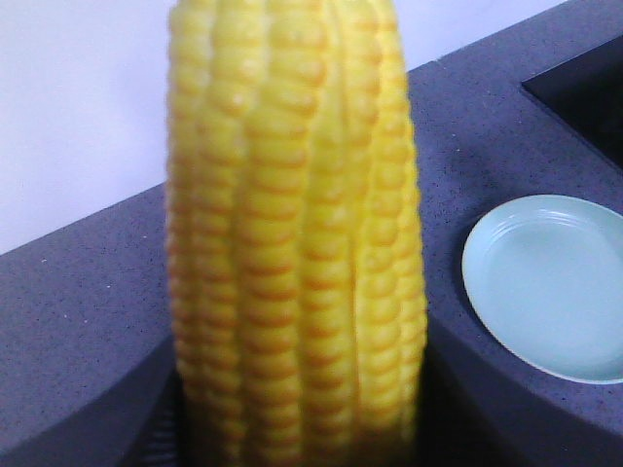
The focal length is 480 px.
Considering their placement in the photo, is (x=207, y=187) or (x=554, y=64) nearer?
(x=207, y=187)

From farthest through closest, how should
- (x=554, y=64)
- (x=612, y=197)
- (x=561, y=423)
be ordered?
1. (x=554, y=64)
2. (x=612, y=197)
3. (x=561, y=423)

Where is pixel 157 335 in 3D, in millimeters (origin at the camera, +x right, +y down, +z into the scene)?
(-143, 124, 489)

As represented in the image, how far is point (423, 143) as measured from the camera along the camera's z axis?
59.6 centimetres

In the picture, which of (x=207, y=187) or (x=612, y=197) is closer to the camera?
(x=207, y=187)

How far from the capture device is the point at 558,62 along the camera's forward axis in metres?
0.650

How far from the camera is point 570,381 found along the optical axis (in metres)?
0.427

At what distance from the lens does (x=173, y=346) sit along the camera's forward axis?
96mm

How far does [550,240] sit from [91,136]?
494mm

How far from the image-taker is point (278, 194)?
0.244 ft

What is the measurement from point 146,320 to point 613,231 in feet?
1.604

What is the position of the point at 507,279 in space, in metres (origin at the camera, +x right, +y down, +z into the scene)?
(0.206, 0.066, 0.476)

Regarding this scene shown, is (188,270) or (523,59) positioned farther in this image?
(523,59)

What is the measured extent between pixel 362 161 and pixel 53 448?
6.0 centimetres

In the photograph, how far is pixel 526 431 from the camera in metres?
0.066

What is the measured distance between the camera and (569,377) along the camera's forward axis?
1.360 feet

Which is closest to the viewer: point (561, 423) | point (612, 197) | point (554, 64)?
point (561, 423)

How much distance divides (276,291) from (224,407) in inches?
0.95

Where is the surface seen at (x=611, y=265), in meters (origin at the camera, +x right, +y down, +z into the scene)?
(0.309, 0.051, 0.476)

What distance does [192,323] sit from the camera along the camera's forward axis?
83 millimetres

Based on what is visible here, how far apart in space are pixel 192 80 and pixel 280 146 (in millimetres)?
17

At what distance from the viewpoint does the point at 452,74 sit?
0.655 metres

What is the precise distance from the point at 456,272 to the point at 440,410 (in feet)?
1.422
